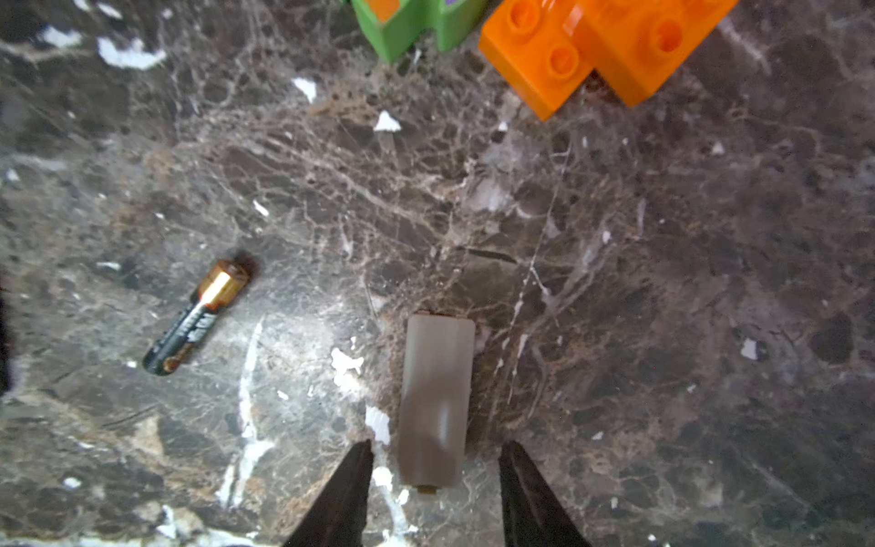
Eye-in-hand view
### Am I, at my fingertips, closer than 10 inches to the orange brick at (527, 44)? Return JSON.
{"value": true}

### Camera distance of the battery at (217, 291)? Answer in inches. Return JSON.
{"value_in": 3.9}

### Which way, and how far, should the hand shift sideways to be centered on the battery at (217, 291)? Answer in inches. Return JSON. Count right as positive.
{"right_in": -2.7}

